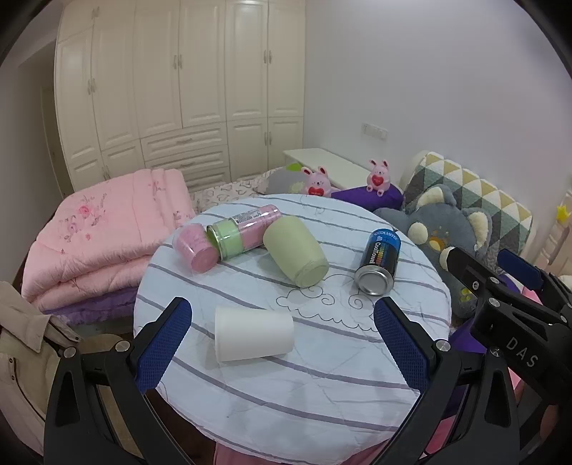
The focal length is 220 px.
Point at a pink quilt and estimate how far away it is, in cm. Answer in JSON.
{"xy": [100, 241], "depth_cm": 65.3}
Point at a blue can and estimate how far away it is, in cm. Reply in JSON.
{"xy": [374, 277], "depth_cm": 30.1}
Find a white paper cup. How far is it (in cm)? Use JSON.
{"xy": [245, 333], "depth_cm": 21.3}
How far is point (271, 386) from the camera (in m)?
0.211
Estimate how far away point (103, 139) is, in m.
1.277
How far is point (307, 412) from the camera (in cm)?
18.1
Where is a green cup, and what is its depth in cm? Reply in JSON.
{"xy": [289, 241], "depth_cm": 33.7}
